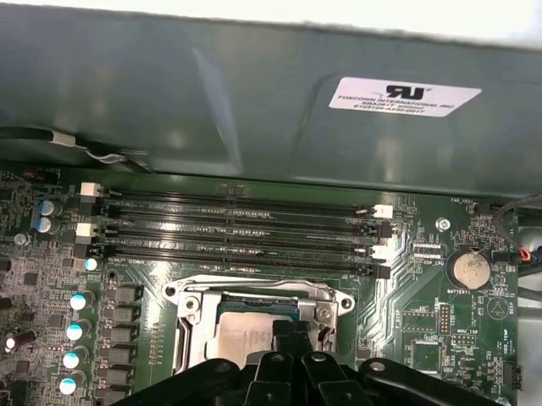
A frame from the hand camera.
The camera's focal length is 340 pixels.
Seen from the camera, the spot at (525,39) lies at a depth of 0.038 m.
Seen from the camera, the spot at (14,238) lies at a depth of 0.178 m.
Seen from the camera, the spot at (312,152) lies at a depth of 0.130 m.
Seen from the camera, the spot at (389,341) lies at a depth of 0.179 m.
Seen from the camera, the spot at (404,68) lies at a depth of 0.064 m.
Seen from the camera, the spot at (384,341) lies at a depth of 0.179 m.
